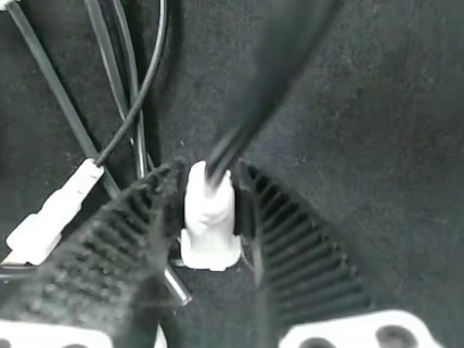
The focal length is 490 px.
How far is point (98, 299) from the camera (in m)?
0.087
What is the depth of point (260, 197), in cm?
12.0
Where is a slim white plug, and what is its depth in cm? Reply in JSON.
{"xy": [48, 223], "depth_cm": 17.1}
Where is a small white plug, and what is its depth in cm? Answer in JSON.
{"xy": [210, 227], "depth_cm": 12.7}
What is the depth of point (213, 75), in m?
0.181
